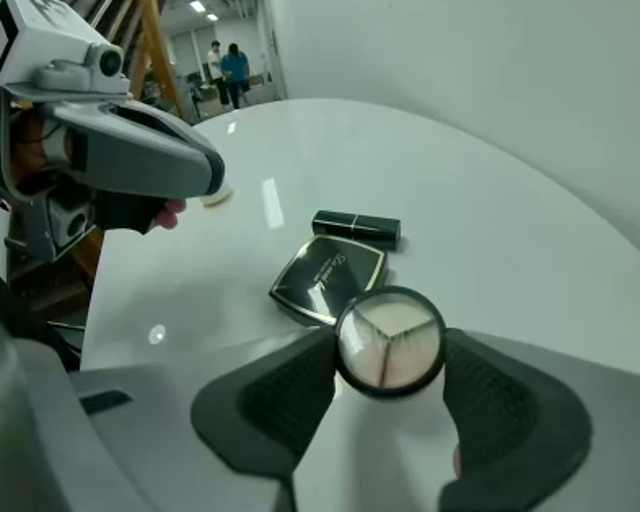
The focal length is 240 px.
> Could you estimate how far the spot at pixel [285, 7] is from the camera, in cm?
The camera is 137 cm from the spot at pixel [285, 7].
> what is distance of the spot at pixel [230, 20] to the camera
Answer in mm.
The camera is 3522 mm from the spot at pixel [230, 20].
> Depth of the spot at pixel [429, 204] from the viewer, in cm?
The depth is 23 cm.
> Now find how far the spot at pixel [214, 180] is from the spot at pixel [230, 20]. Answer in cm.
My estimate is 577 cm.
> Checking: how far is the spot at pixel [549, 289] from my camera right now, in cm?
That's 13 cm.
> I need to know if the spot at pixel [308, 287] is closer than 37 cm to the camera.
yep
